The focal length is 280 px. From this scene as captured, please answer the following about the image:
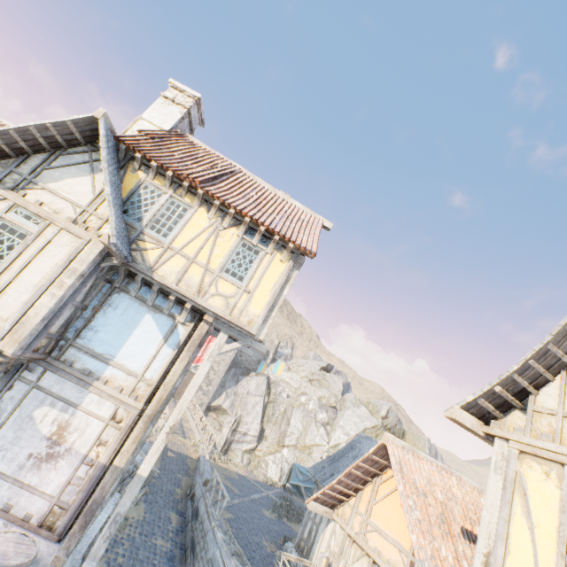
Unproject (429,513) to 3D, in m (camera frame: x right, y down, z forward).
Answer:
(3.73, 5.89, 7.27)

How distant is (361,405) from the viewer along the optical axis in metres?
39.4

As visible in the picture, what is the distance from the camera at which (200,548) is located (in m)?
12.1

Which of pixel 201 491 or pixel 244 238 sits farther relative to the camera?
pixel 201 491

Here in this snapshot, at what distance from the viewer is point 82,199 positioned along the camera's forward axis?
762cm

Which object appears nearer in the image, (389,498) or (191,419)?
(389,498)

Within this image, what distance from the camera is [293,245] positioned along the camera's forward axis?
8750mm

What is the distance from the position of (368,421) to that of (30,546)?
37.4m

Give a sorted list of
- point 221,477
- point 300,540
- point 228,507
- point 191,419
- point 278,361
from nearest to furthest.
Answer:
1. point 278,361
2. point 300,540
3. point 228,507
4. point 221,477
5. point 191,419

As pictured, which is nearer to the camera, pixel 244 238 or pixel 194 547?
pixel 244 238

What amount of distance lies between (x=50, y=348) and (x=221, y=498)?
10755mm

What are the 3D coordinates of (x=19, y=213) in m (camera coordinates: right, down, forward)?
(-6.52, -1.72, 7.01)

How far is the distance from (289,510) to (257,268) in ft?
61.4

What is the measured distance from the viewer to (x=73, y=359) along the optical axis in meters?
7.29

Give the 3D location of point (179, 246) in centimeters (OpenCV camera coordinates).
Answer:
(-300, -106, 816)

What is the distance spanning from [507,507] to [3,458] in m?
10.3

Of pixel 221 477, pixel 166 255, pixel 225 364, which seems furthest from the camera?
pixel 225 364

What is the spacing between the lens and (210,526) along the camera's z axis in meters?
12.3

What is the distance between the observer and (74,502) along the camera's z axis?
6.51 metres

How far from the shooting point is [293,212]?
37.1ft

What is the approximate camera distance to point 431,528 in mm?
7008

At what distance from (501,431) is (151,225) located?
9.50m

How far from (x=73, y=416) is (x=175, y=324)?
3160 mm
